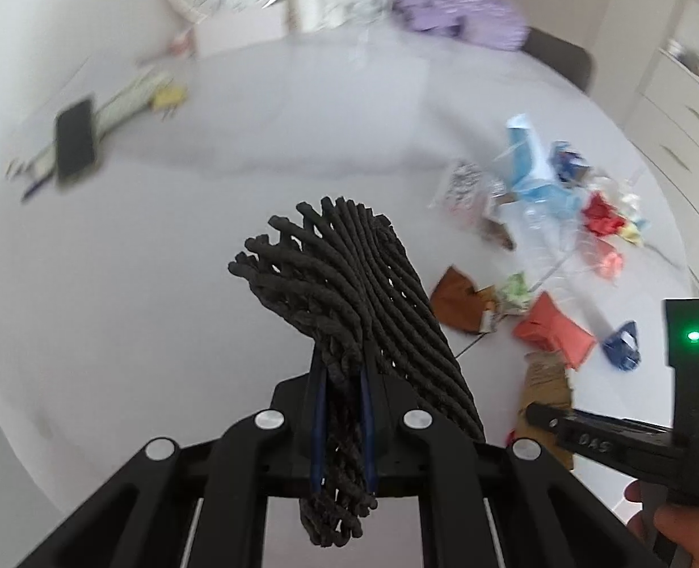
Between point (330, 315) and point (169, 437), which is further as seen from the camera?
point (169, 437)

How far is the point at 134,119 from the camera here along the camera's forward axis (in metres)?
0.413

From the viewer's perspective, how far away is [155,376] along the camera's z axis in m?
0.240

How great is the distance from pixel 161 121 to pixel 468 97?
0.486m

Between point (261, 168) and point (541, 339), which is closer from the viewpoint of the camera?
point (541, 339)

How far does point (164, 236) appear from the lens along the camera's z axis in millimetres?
309

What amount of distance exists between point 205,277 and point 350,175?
18.8 centimetres

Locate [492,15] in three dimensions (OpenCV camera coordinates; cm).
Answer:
(36.4, -66.1, 62.4)

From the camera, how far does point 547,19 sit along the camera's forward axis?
124.6cm

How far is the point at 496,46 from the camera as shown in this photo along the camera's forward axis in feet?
2.204

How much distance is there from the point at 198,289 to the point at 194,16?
0.601 metres

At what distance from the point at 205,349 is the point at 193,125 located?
1.055 feet

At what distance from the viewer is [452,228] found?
341 millimetres

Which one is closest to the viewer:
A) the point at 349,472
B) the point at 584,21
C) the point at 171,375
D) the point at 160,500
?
the point at 160,500

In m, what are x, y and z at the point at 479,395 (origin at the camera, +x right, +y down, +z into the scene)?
(0.103, 0.088, 0.255)

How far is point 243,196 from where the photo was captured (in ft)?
1.124

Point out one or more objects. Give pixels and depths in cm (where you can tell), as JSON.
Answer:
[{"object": "purple bag", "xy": [460, 13], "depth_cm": 61.9}, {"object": "phone", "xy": [75, 141], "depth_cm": 34.3}, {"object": "black foam net sleeve", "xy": [347, 271]}, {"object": "white round table", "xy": [119, 299], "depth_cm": 27.0}]

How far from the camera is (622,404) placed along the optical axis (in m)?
0.251
